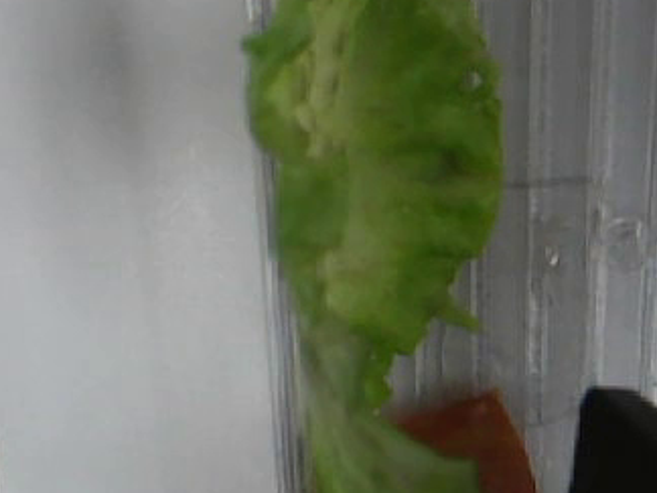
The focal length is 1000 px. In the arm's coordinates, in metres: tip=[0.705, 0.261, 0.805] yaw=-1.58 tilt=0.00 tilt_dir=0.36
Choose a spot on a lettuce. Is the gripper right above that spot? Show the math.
Lettuce: pixel (376, 165)
Going straight down, the gripper lands at: (274, 228)
Gap right in the picture ≈ 0.017 m
Gap up in the picture ≈ 0.016 m
Picture right, in the arm's axes = (cos(yaw), sin(yaw)) = (cos(-1.58), sin(-1.58)) = (-0.009, -1.000)
Picture up, in the arm's axes = (-sin(yaw), cos(yaw)) = (1.000, -0.009)
Move = gap right × picture right + gap up × picture up = 0.017 × (-0.009, -1.000) + 0.016 × (1.000, -0.009) = (0.016, -0.017) m
Goal = tip + move = (0.705, 0.261) + (0.016, -0.017) = (0.721, 0.244) m
Length of the move = √(0.016² + (-0.017)²) = 0.023 m
Lined up (within 0.02 m)? 0.023 ≥ 0.02, so no
